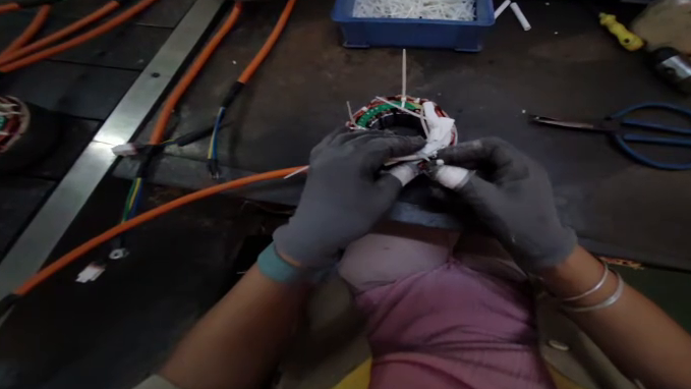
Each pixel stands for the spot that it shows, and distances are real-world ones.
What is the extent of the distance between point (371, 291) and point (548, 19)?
1.772 feet

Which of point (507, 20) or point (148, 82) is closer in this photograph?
point (507, 20)

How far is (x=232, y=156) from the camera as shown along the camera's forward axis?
40.8 cm

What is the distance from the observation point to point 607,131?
313 millimetres

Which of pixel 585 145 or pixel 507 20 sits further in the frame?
pixel 507 20

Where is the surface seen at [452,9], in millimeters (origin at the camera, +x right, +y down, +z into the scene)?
(142, -332, 363)

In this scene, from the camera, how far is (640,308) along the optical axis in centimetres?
24.3

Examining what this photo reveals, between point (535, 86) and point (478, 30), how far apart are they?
0.120 m

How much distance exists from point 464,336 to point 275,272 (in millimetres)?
202

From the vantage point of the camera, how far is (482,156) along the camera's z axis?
0.239 metres

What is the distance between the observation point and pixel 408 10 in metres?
0.362

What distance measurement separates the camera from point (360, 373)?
250 millimetres

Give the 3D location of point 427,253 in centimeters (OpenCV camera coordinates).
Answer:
(11.8, 10.8, 46.3)

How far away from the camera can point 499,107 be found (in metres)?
0.346

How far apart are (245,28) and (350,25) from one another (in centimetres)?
17.6

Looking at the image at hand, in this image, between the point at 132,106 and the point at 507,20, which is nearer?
the point at 507,20

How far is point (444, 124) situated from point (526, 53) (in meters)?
0.216

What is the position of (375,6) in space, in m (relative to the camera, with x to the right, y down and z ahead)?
(0.038, -0.340, 0.383)

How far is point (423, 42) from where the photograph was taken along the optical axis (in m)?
0.363

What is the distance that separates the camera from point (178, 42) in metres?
0.446

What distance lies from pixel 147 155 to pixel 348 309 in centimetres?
33.3
